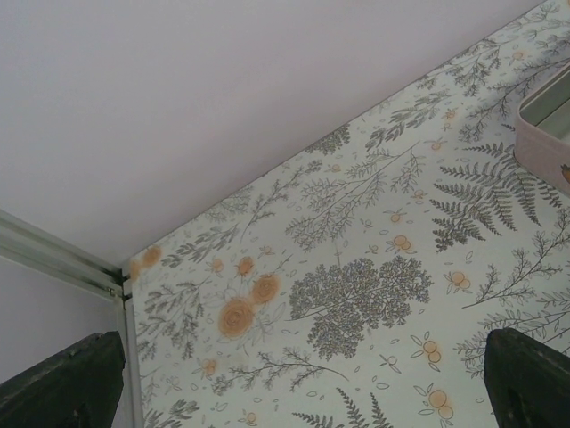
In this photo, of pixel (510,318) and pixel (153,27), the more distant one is pixel (153,27).
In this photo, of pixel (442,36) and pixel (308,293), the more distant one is pixel (442,36).
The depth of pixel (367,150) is 41.9 cm.
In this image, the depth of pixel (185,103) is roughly 39.0 cm.
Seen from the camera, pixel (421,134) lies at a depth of 39.8 cm.
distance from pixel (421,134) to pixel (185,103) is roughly 24.5 cm
